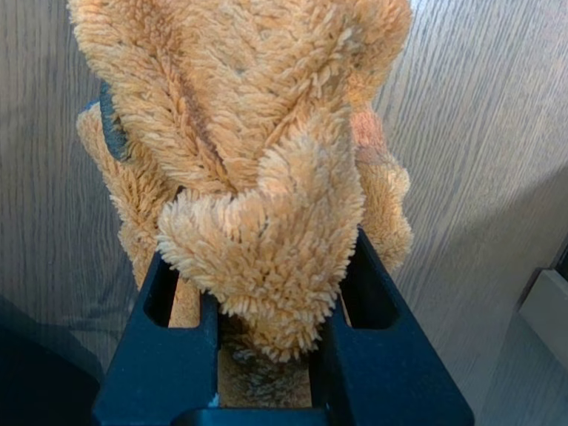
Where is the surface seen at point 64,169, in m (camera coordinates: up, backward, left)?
(0.042, -0.423, 0.209)

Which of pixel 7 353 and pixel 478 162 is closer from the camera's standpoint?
pixel 7 353

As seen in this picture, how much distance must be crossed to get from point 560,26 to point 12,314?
23.65 inches

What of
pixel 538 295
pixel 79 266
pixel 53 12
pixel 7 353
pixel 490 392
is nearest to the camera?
pixel 53 12

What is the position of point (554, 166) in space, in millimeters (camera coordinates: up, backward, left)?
(46, -500, -258)

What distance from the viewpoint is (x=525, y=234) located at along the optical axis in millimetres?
533

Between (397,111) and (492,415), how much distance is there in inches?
17.60

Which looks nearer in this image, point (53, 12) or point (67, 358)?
point (53, 12)

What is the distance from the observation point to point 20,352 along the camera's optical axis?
432mm

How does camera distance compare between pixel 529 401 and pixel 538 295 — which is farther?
pixel 529 401

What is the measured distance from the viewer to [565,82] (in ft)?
1.510

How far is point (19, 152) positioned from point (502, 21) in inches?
17.42

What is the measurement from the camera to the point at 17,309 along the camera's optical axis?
485 millimetres

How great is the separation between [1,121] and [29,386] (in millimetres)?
243

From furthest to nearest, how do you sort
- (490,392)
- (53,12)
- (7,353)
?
(490,392) > (7,353) > (53,12)

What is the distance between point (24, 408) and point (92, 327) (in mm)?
128

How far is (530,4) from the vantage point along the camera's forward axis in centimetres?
42.1

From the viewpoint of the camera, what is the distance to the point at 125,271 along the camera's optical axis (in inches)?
18.84

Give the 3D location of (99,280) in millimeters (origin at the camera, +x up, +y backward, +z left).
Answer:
(-71, -480, 196)

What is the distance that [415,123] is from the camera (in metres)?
0.452

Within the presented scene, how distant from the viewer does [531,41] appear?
17.20 inches

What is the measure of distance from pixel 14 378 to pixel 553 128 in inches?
21.59

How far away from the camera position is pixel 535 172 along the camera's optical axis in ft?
1.636
